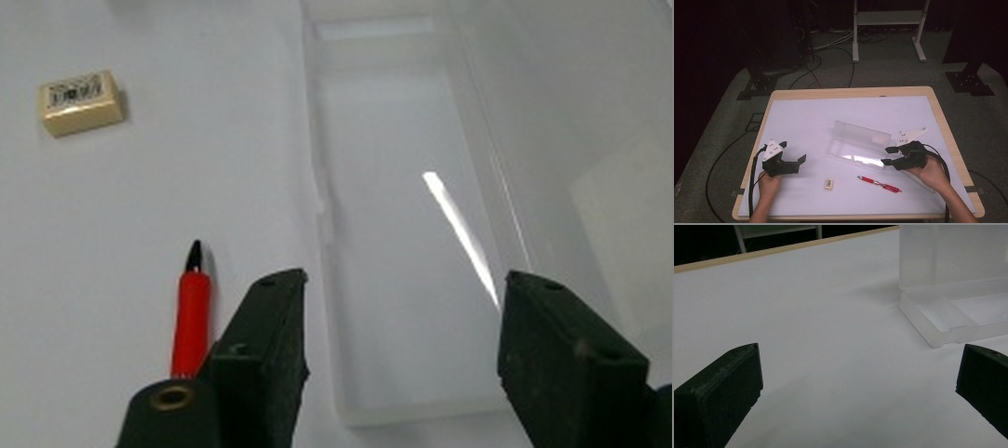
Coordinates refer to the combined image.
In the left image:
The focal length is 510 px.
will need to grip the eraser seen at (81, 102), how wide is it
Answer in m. A grasp on the eraser seen at (81, 102) requires a jaw opening of about 0.024 m.
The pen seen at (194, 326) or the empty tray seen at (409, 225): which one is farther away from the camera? Of the pen seen at (194, 326) and the empty tray seen at (409, 225), the more distant from the viewpoint is the empty tray.
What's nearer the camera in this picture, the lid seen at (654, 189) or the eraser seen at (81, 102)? For the lid seen at (654, 189) versus the eraser seen at (81, 102), closer to the camera is the lid.
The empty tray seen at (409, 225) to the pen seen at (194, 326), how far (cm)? The direct distance between the empty tray seen at (409, 225) and the pen seen at (194, 326) works out to 9.1 cm.
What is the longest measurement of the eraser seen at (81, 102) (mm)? In the real world, the longest dimension of the eraser seen at (81, 102) is about 36 mm.
